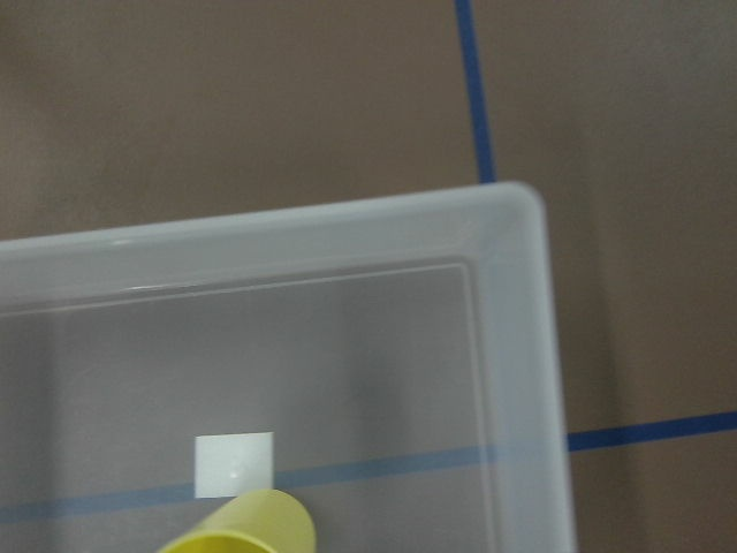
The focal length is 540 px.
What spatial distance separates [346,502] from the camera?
0.342 metres

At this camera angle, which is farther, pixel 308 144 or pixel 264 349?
pixel 308 144

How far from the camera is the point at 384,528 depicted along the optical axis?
0.340 metres

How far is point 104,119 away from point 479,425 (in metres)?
0.335

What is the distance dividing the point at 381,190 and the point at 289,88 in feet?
0.329

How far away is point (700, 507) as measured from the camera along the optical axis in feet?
1.133

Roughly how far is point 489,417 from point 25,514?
305 millimetres

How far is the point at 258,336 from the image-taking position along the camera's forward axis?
0.356 metres

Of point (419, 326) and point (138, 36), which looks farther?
point (138, 36)

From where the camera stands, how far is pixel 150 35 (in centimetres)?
38.9

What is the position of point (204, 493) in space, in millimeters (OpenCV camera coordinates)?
(-105, 137, 343)

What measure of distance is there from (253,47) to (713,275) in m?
0.360

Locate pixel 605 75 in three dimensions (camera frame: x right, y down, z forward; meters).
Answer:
(0.169, -0.146, 0.383)

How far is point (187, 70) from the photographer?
1.263 ft

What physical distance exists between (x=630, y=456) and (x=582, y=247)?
14.1 centimetres

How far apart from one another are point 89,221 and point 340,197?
174 mm

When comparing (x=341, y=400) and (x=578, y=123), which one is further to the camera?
(x=578, y=123)

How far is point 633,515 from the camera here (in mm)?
345

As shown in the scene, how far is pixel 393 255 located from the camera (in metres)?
0.359

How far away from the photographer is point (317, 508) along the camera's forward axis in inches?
13.46

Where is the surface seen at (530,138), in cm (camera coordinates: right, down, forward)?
(11.3, -9.9, 37.7)
